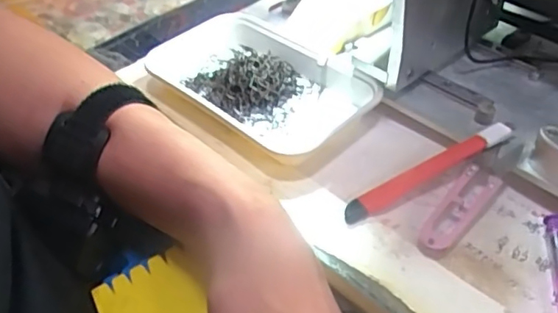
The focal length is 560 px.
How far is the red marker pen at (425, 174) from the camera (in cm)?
36.0
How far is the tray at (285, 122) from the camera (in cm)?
43.4
